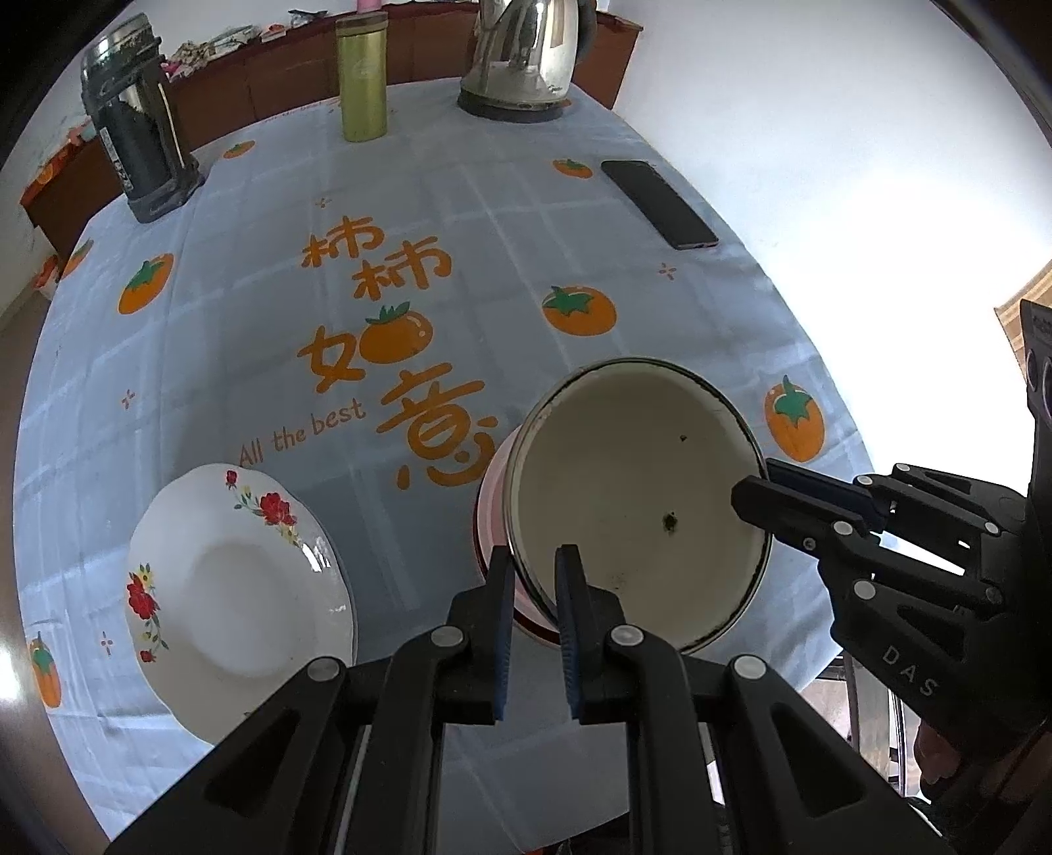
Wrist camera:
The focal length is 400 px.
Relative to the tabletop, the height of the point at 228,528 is 1 inch.
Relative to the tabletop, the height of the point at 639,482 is 4 inches.
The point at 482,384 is 0 inches above the tabletop.
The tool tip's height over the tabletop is 5 inches.
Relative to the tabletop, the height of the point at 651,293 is 0 inches.
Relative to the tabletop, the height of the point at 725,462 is 5 inches.
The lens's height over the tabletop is 10 inches.
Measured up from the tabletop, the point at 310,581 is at 1 inch.
